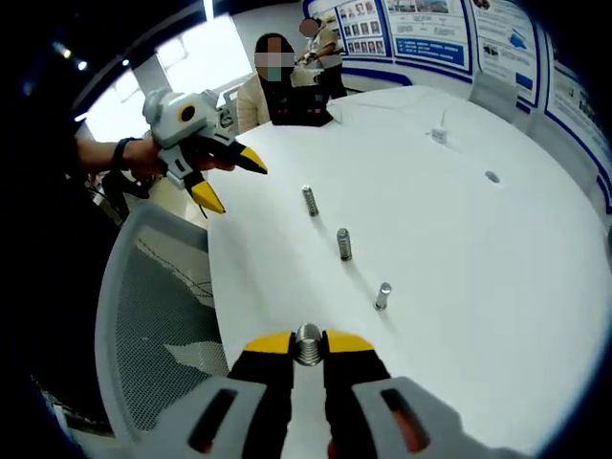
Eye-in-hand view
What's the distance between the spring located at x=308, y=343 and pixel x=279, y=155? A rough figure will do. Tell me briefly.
The spring located at x=308, y=343 and pixel x=279, y=155 sit about 48 cm from each other.

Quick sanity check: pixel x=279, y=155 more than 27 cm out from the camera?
Yes

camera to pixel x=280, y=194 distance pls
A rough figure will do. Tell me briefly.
In camera coordinates, pixel x=280, y=194 has a depth of 39 cm.

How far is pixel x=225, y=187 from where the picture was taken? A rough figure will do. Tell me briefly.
Seen from the camera, pixel x=225, y=187 lies at a depth of 46 cm.

